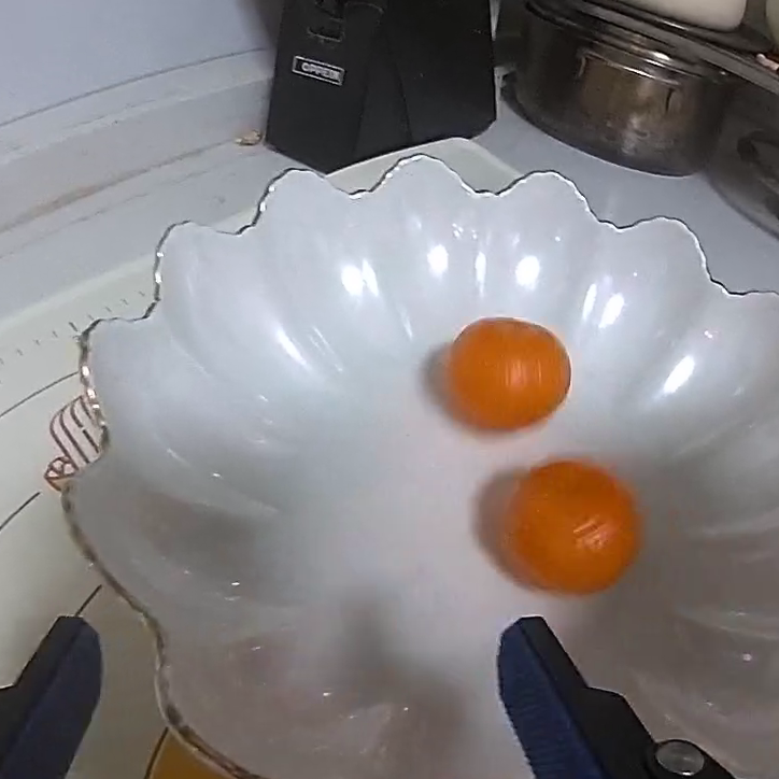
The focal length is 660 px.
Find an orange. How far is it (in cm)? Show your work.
Pixel: (507, 370)
Opposite edges: (505, 317), (505, 429)
Size in the image = 429 - 317 = 112 px
Physical size ≈ 4.3 cm
Distance = focal length × physical size / size in the image = 660 × 4.3 / 112 = 25.3 cm
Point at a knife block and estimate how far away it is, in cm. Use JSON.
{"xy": [393, 74], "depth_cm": 36.1}
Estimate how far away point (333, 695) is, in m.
0.176
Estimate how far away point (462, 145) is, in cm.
43.3
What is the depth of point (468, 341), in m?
0.242
